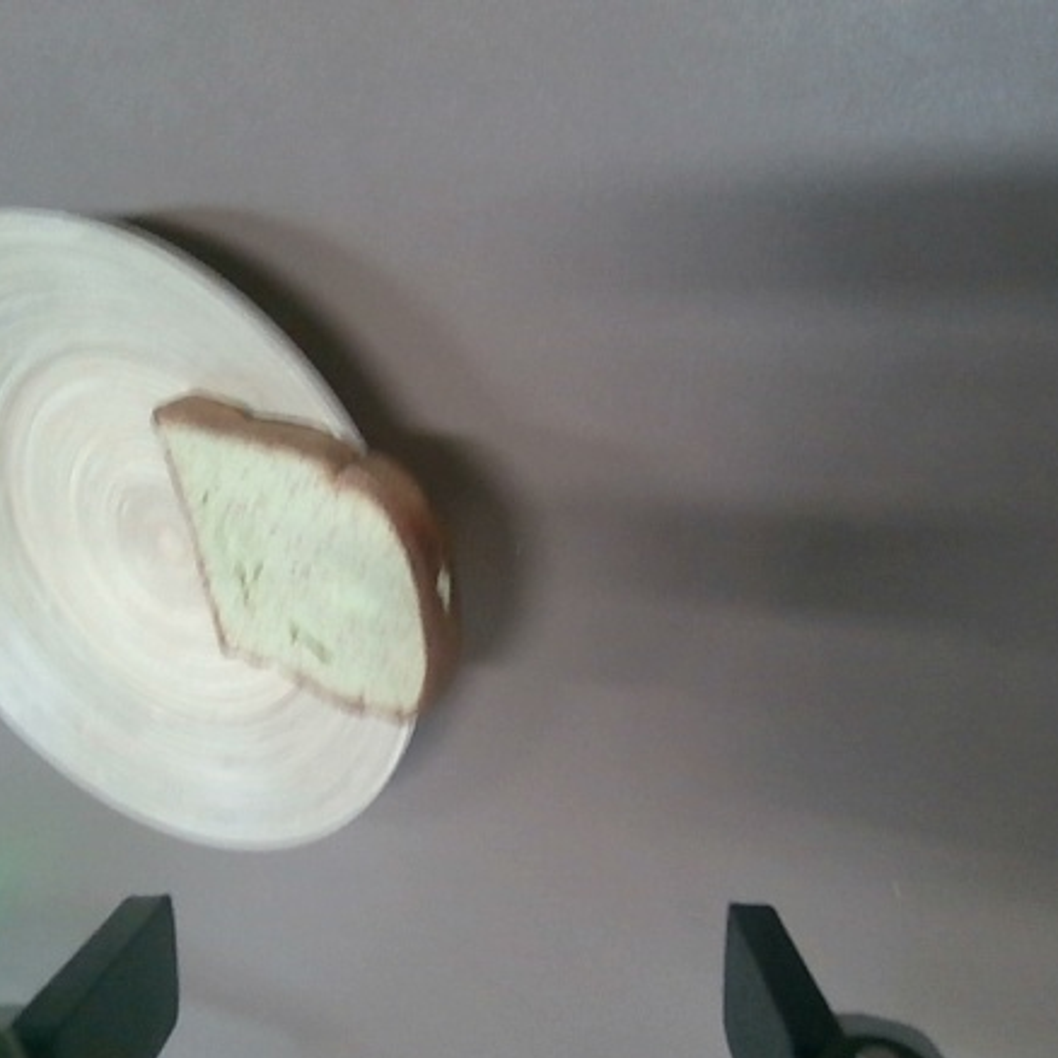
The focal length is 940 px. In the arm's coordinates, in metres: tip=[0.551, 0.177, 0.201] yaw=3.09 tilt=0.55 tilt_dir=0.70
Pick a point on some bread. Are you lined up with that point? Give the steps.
Bread: at (317, 542)
Going straight down, the gripper lands at: (719, 506)
Error right in the picture ≈ -0.133 m
Error up in the picture ≈ -0.013 m
Picture right, in the arm's axes = (cos(yaw), sin(yaw)) = (cos(3.09), sin(3.09)) = (-0.999, 0.052)
Picture up, in the arm's axes = (-sin(yaw), cos(yaw)) = (-0.052, -0.999)
Move = error right * picture right + error up * picture up = -0.133 * (-0.999, 0.052) + (-0.013) * (-0.052, -0.999) = (0.134, 0.006) m
Goal = tip + move = (0.551, 0.177) + (0.134, 0.006) = (0.685, 0.183) m
Length of the move = sqrt(0.134^2 + 0.006^2) = 0.134 m
Lined up (within 0.02 m)? 0.134 >= 0.02, so no
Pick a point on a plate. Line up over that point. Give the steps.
Plate: at (27, 339)
Going straight down, the gripper lands at: (719, 506)
Error right in the picture ≈ -0.294 m
Error up in the picture ≈ 0.041 m
Picture right, in the arm's axes = (cos(yaw), sin(yaw)) = (cos(3.09), sin(3.09)) = (-0.999, 0.052)
Picture up, in the arm's axes = (-sin(yaw), cos(yaw)) = (-0.052, -0.999)
Move = error right * picture right + error up * picture up = -0.294 * (-0.999, 0.052) + 0.041 * (-0.052, -0.999) = (0.292, -0.056) m
Goal = tip + move = (0.551, 0.177) + (0.292, -0.056) = (0.843, 0.121) m
Length of the move = sqrt(0.292^2 + (-0.056)^2) = 0.297 m
Already lined up (within 0.02 m)? 0.297 >= 0.02, so no
